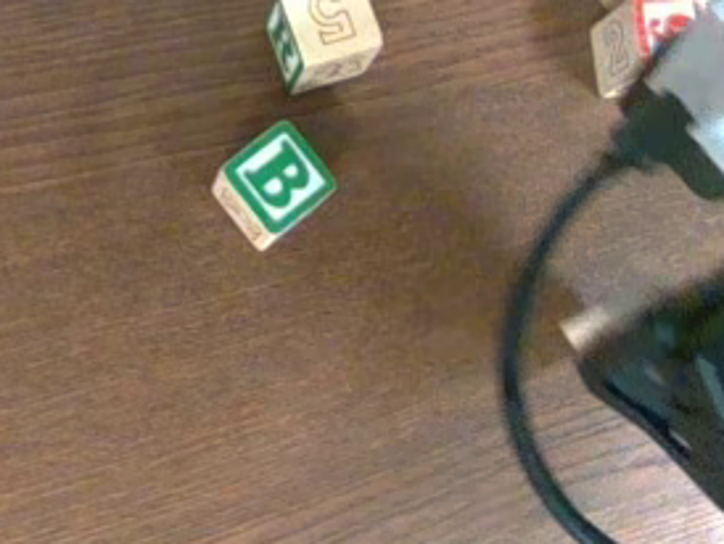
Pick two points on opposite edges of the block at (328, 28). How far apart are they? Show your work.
Real size ≈ 3.8 cm
Opposite edges: (272, 47), (375, 13)
Size in pixels = √((375 − 272)² + (47 − 13)²) = 108 px
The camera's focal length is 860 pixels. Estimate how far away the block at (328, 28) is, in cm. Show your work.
Distance = focal length × real size ÷ size in pixels = 860 × 3.8 ÷ 108 = 30.3 cm
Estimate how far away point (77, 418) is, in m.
0.304
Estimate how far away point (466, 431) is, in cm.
32.6
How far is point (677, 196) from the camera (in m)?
0.347
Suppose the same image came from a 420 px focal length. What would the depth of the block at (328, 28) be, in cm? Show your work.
Distance = focal length × real size ÷ size in pixels = 420 × 3.8 ÷ 108 = 14.8 cm
